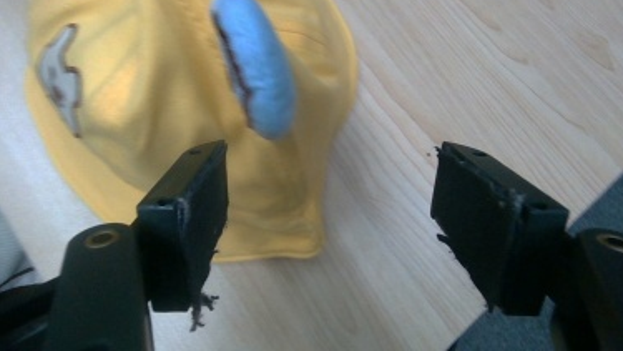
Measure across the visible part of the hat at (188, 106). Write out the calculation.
True size ~ 20.0 cm
Endpoints: (29, 106), (351, 106)
Size in the image = 351 - 29 = 322 px
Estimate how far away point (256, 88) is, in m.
0.091
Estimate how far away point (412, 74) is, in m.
0.263
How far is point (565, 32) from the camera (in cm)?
29.4
